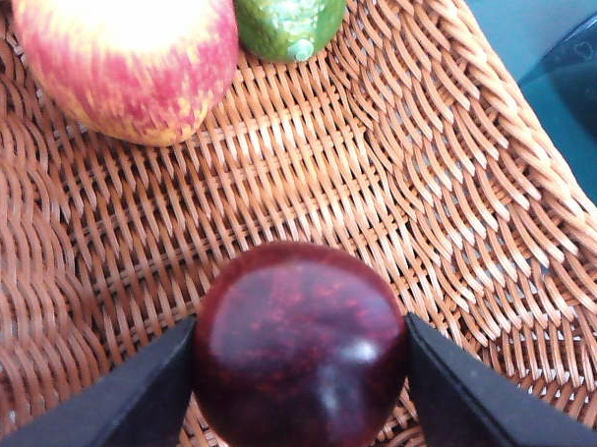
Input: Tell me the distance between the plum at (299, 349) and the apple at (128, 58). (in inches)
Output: Approx. 3.8 inches
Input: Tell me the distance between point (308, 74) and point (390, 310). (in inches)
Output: Approx. 5.3 inches
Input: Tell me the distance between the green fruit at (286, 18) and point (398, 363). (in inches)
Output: Approx. 5.0 inches
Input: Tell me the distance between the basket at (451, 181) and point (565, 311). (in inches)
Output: Approx. 2.3 inches
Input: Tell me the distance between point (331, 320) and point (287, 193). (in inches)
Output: Approx. 3.8 inches
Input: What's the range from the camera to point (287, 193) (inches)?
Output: Approx. 7.4 inches
